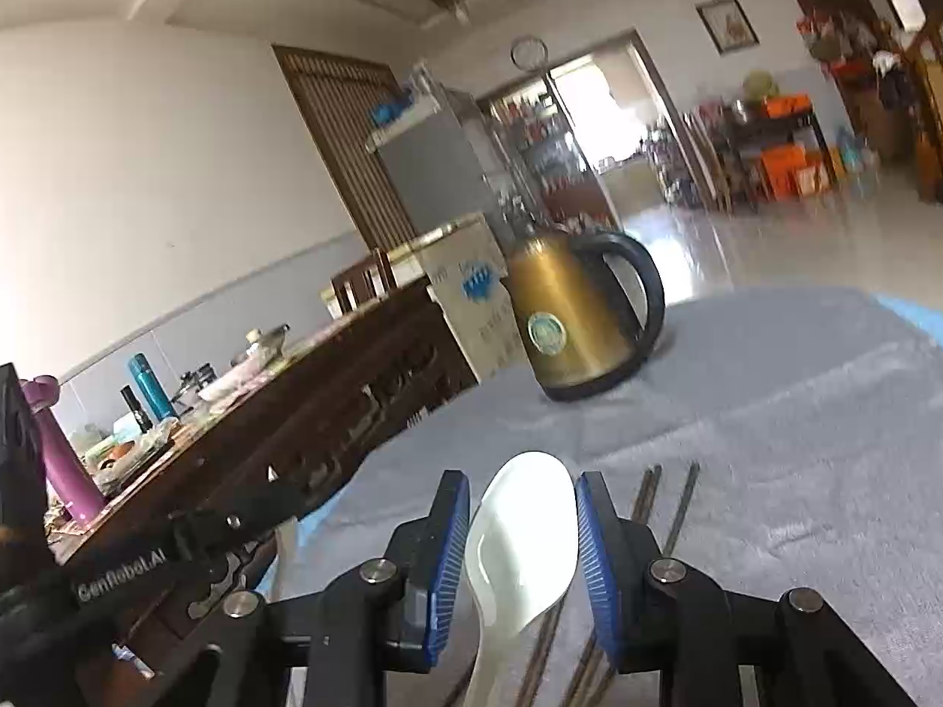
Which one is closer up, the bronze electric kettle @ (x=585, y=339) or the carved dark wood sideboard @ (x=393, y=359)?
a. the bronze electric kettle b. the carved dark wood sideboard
a
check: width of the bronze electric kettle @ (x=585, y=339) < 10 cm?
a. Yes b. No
b
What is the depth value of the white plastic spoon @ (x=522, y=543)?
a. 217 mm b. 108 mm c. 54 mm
b
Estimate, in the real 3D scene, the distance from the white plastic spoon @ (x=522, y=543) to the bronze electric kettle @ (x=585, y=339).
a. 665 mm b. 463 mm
b
